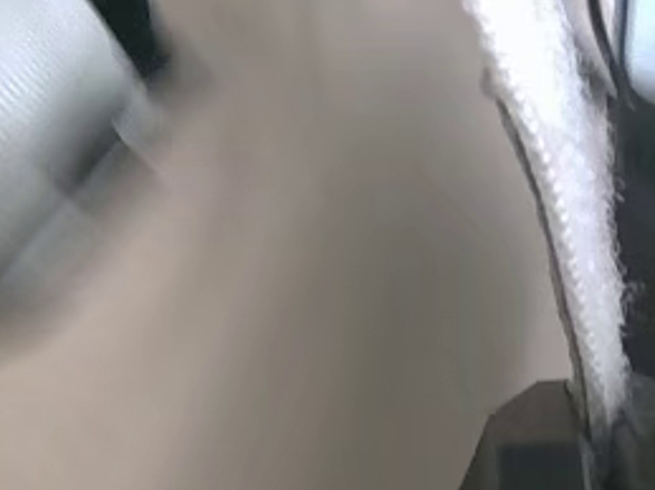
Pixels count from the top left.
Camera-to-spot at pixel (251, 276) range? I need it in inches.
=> About 8.8 inches.
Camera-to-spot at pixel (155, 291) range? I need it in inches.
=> About 8.1 inches.
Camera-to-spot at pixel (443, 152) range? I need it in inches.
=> About 11.8 inches.
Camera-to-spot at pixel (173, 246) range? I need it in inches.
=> About 8.4 inches.
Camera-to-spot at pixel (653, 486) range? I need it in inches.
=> About 2.6 inches.
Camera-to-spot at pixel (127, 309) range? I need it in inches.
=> About 7.8 inches.
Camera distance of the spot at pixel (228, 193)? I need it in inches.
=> About 9.2 inches.
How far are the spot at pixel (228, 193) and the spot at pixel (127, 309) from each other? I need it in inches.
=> About 1.8 inches.
